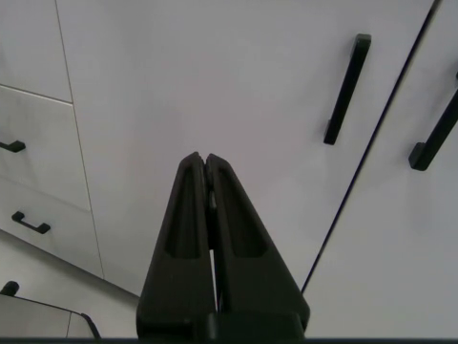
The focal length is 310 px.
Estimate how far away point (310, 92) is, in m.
0.299
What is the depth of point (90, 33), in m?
0.378
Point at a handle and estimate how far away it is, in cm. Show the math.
Position in the image: (363, 38)
Endpoints: (330, 143), (365, 34)
Apparent size = √((365 - 330)² + (143 - 34)²) = 114 px
Actual size ≈ 9.5 cm
Distance = focal length · actual size / apparent size = 310 · 9.5 / 114 = 25.8 cm
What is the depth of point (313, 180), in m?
0.346
